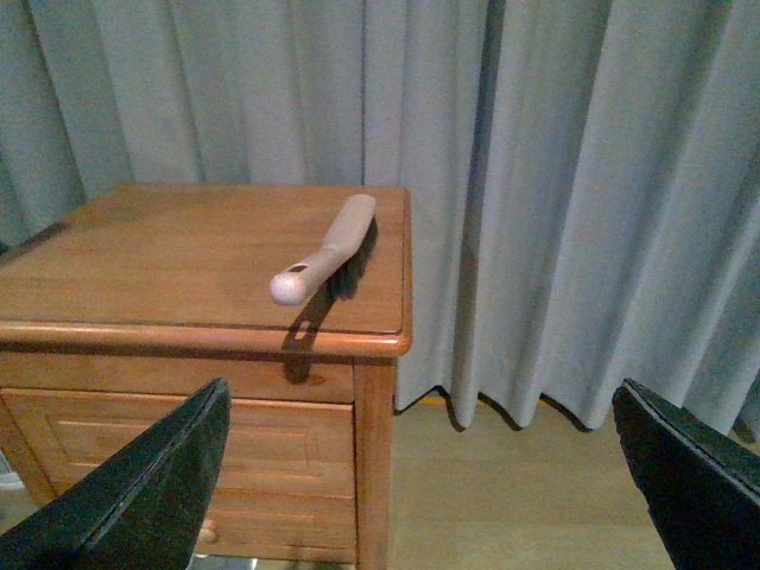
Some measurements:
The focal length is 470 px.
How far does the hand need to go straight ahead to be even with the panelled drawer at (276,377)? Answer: 28.4 centimetres.
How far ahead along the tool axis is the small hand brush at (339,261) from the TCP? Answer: 30.2 centimetres.
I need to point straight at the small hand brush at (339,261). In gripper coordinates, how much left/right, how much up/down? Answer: 4.6 centimetres left / 11.9 centimetres down.
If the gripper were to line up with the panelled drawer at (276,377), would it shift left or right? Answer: Left.
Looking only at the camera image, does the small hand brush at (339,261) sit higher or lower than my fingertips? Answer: Higher.
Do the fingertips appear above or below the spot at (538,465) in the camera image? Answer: Above.
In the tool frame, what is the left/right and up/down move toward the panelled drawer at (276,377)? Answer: 11.2 centimetres left / 23.7 centimetres down.
